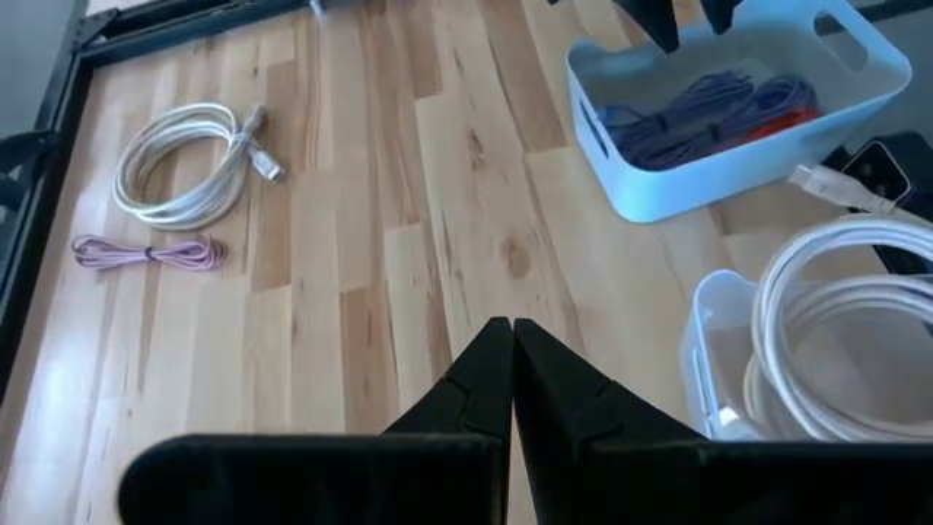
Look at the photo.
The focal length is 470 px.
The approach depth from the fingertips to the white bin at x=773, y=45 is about 13 in.
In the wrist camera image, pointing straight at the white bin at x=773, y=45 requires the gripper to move up.
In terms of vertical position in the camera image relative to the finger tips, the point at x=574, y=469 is further down.
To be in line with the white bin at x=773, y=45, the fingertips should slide 10 in right.
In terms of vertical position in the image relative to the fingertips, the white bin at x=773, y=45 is further up.
